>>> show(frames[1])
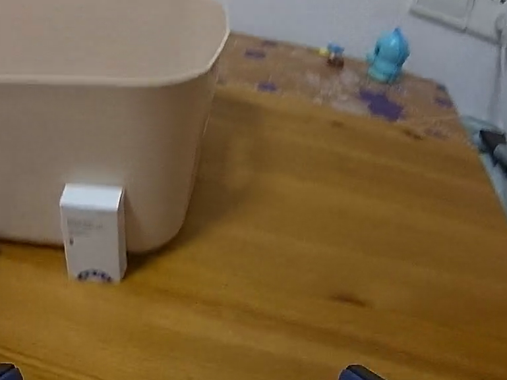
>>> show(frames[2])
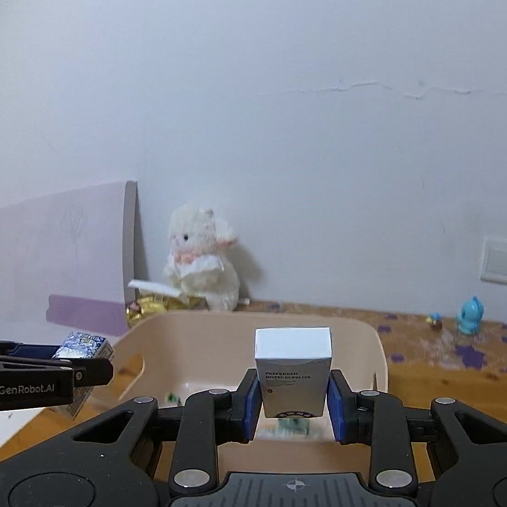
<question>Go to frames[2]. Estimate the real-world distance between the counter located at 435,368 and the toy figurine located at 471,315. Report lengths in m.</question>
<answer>0.156 meters.</answer>
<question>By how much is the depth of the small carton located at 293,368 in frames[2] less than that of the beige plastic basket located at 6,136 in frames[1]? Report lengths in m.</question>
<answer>0.107 meters.</answer>
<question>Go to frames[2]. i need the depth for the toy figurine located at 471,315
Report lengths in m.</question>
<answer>0.598 meters.</answer>
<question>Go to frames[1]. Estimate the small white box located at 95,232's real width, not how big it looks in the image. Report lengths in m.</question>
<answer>0.034 meters.</answer>
